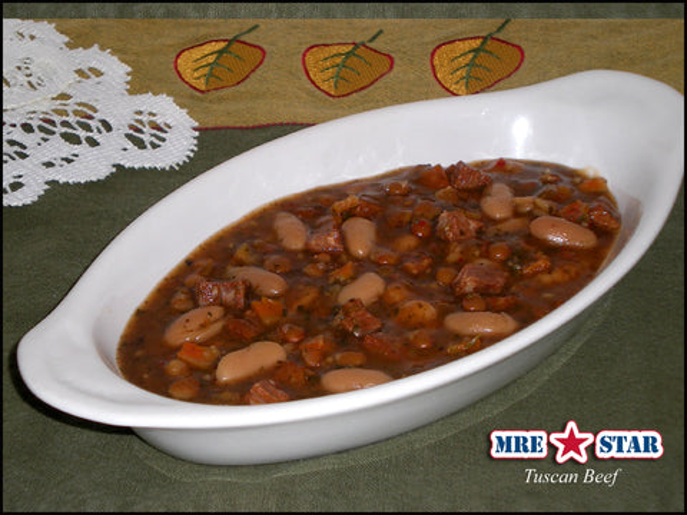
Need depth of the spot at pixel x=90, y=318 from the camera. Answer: The depth is 357mm.
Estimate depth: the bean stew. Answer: That's 374mm.
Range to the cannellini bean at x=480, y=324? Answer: About 355mm from the camera.
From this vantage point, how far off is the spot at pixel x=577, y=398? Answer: Roughly 356mm.
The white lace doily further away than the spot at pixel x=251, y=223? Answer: yes
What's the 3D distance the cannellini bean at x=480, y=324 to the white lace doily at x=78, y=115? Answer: Around 212mm, point to point.
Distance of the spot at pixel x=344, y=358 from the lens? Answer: Its depth is about 349mm.
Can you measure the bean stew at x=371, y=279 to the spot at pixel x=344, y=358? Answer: Approximately 33mm.
